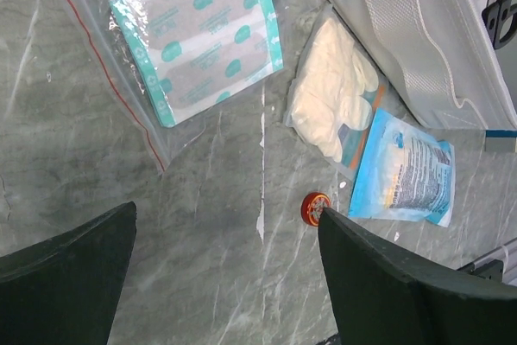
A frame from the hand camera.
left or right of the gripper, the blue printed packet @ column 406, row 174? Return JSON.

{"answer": "right"}

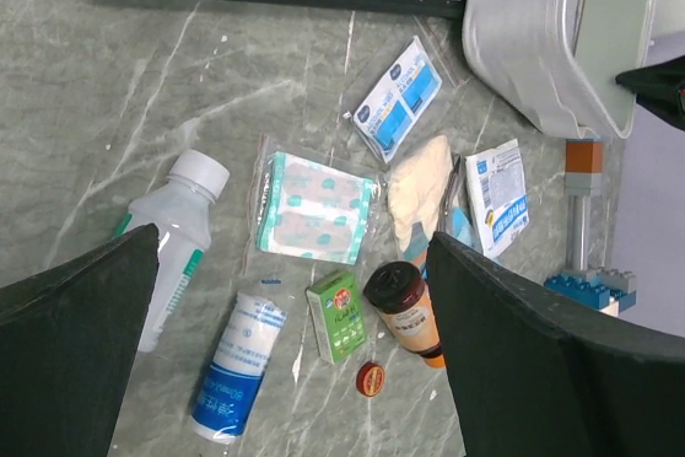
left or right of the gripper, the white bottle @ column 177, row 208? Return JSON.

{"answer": "left"}

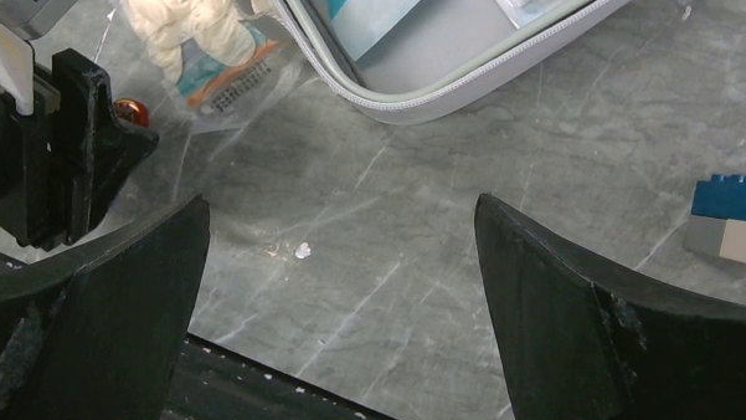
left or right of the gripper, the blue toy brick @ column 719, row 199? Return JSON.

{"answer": "right"}

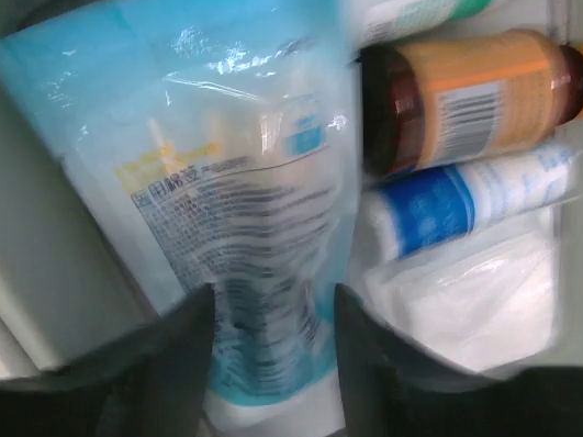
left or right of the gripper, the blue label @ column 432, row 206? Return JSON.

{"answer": "right"}

